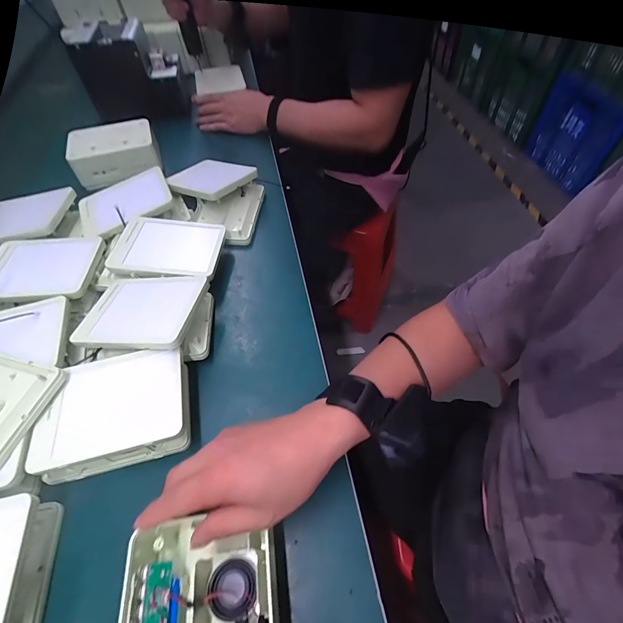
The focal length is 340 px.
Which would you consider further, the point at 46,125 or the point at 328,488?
the point at 46,125

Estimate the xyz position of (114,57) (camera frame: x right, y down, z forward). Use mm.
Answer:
(-377, -488, 648)

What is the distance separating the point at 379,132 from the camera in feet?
2.182

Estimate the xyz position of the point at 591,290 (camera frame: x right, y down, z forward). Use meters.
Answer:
(0.178, -0.013, 0.215)

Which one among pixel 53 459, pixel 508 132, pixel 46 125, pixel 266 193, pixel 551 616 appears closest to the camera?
pixel 551 616

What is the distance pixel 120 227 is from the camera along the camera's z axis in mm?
483

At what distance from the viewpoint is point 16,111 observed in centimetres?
88.4

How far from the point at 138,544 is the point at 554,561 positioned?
0.307 meters

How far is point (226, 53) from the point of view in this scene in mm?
837

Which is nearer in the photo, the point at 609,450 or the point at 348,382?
the point at 609,450

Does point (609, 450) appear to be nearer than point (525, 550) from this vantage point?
Yes

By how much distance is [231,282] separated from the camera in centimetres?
47.1

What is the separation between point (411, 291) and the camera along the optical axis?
139.2cm

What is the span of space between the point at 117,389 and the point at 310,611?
26.3cm

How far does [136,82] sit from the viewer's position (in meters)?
0.680

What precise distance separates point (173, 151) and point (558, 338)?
794 mm

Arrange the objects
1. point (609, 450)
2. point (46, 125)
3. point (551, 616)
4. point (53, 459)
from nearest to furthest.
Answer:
point (609, 450) < point (551, 616) < point (53, 459) < point (46, 125)

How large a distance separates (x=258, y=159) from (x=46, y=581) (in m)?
0.671

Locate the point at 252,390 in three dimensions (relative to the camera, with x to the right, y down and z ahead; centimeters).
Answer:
(-6.6, 8.8, 37.9)

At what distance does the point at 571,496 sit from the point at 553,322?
12.4 cm

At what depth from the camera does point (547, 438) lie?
256 millimetres

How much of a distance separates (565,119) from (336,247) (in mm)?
1286

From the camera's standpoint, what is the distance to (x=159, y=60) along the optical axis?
70.7 cm
